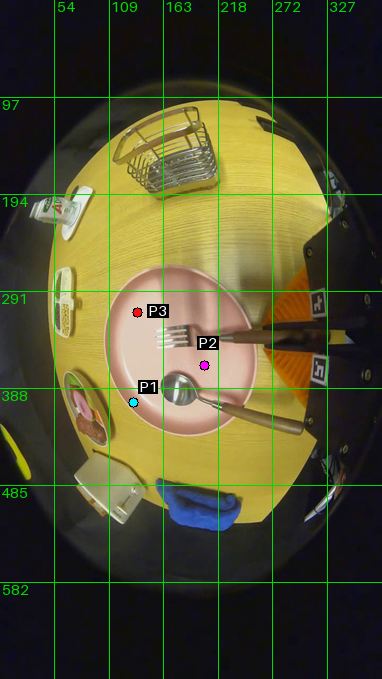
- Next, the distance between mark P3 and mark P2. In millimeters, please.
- 105 millimeters
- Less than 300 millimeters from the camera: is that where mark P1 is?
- yes
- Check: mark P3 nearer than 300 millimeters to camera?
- yes
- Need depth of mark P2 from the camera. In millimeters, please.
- 175 millimeters
